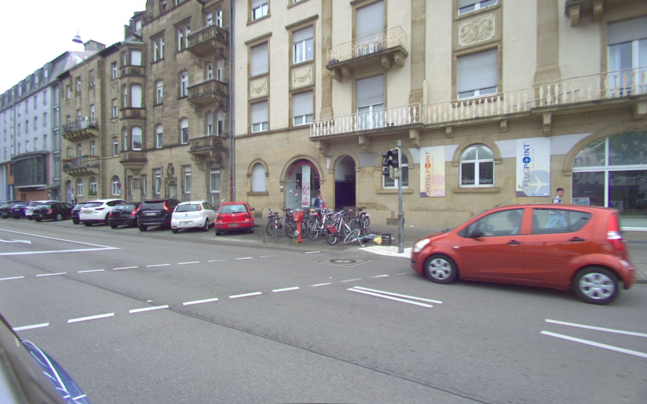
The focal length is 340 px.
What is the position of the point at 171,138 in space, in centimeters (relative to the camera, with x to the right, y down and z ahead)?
(-1181, -484, 2702)

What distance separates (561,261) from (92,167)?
132 ft

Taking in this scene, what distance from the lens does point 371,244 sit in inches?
457

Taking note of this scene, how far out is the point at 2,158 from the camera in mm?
54815

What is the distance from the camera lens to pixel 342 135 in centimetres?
1677

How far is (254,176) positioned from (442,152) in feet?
39.2

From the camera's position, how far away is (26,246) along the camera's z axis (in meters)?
12.1

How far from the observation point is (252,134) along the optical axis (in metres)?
22.2

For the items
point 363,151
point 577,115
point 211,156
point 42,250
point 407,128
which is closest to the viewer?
point 42,250

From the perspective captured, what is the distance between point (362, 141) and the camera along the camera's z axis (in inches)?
642

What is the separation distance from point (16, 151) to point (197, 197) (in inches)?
1751

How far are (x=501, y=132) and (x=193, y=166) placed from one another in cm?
2056

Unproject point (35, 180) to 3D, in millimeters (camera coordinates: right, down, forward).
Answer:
(-36144, -2527, 43013)

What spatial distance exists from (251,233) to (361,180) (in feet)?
20.0

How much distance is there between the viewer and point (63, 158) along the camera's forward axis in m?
39.8

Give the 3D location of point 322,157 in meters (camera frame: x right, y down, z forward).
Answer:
(0.25, -2.36, 18.56)

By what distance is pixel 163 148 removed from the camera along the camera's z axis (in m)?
27.6

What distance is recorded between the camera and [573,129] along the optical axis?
1225 cm

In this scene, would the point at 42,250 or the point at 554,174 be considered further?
the point at 554,174

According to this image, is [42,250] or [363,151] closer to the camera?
[42,250]

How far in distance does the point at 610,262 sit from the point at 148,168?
101 ft

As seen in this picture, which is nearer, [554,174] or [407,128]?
[554,174]

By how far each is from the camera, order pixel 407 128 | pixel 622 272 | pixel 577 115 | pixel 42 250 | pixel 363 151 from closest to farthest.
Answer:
1. pixel 622 272
2. pixel 42 250
3. pixel 577 115
4. pixel 407 128
5. pixel 363 151
